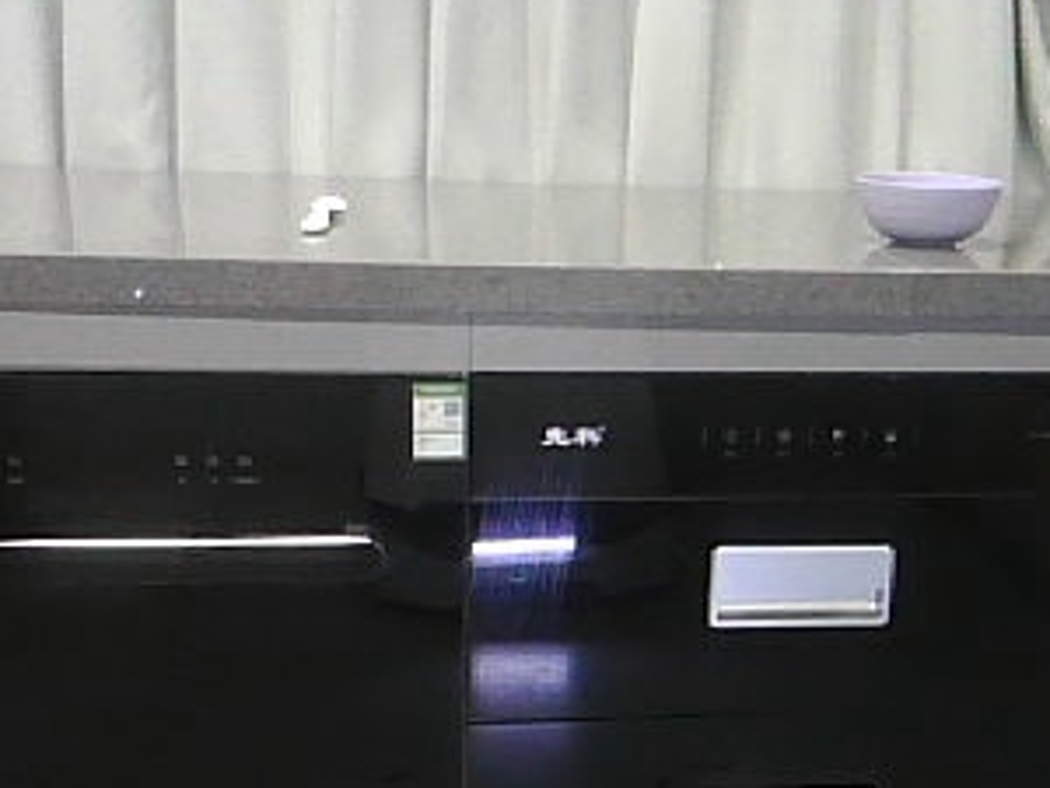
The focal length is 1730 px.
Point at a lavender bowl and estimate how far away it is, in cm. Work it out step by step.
Position in the image: (915, 204)
Edge pixels: (866, 210), (992, 210)
Size in the image = 992 - 866 = 126 px
Real size: about 11.1 cm
Distance from the camera = focal length * real size / size in the image = 1730 * 11.1 / 126 = 152.4 cm
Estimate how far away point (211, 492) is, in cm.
140.5
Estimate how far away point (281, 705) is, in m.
1.469
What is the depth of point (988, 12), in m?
2.009
